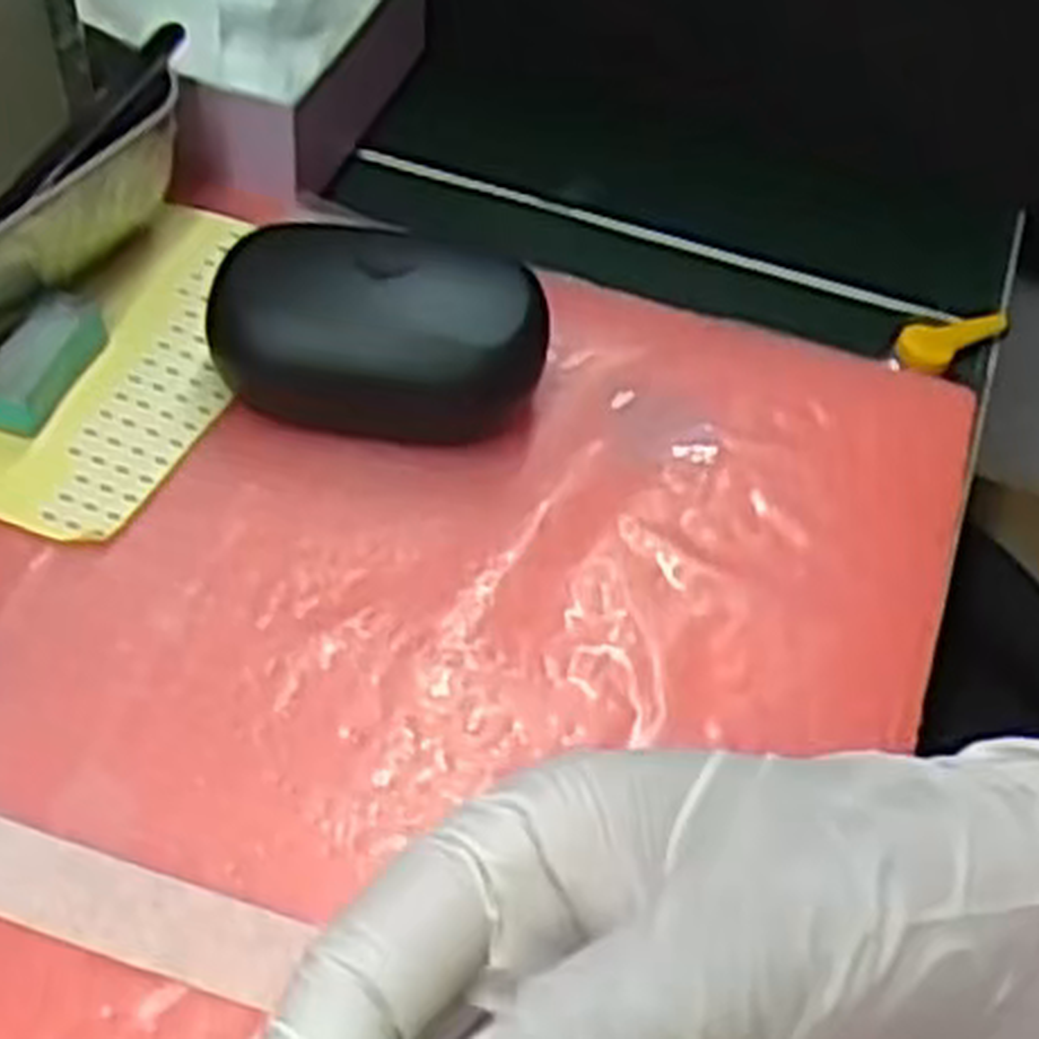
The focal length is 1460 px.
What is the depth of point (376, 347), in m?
0.354
